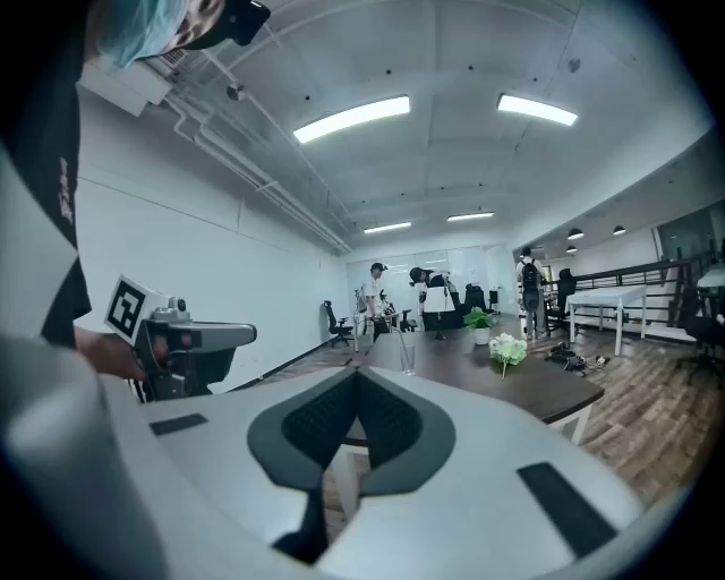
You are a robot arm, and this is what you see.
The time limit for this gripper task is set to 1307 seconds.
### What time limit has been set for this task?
The time limit is set to 1307 seconds.

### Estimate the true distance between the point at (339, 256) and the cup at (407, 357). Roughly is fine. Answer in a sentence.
The cup at (407, 357) lies at a distance from the point at (339, 256) of about 5.3 m.

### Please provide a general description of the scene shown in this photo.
The photo shows a bright indoor workspace with white walls, ceiling lights and several people standing in the background. A dark table with potted plants stands in front of the camera, and office chairs are visible farther back. A person at the left is holding a grey device that bears a black and white square marker.

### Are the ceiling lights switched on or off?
The ceiling lights are switched on.

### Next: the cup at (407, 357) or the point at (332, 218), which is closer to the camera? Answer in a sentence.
Depth-wise, of the cup at (407, 357) and the point at (332, 218), the nearer is the cup at (407, 357).

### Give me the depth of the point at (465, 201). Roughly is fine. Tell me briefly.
The camera depth at the point at (465, 201) is 4.1 m.

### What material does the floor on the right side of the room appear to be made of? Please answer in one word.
Wood

